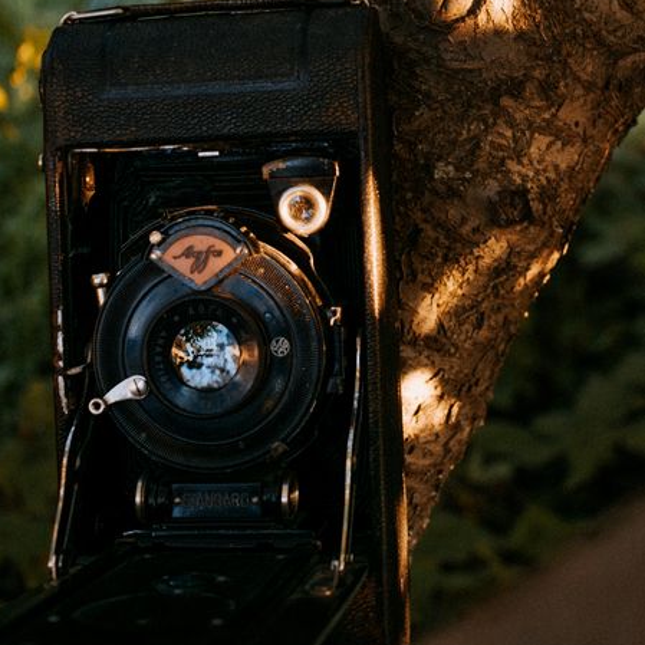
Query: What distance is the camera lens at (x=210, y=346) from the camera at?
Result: 23.7 inches.
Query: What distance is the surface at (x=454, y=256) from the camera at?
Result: 24.2 inches.
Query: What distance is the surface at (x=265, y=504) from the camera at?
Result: 23.6 inches.
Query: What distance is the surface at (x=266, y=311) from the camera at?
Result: 23.5 inches.
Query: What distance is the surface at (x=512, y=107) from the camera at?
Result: 23.8 inches.
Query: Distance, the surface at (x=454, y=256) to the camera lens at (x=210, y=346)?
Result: 2.5 inches.
